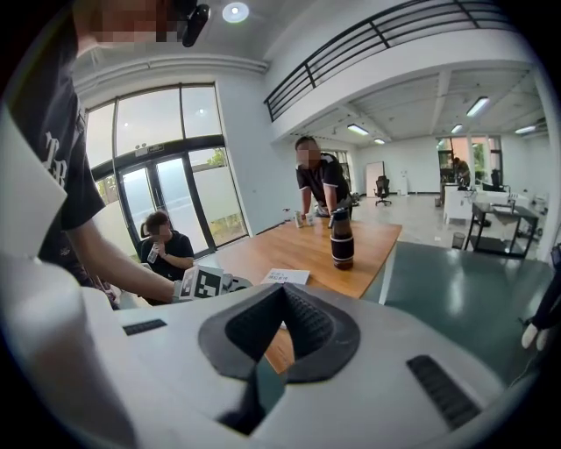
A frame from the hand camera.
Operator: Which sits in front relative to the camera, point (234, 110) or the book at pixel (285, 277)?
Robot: book at pixel (285, 277)
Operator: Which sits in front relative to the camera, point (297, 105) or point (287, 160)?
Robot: point (297, 105)
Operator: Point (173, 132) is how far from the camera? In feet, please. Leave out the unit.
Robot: 7.1
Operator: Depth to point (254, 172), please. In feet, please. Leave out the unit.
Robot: 10.4
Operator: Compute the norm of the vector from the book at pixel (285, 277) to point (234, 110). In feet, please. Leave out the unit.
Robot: 12.7
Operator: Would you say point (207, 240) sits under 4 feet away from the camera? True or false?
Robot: False
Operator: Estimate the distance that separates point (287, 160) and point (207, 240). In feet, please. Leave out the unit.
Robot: 9.9
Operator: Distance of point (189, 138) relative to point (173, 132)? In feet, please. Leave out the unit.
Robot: 1.4
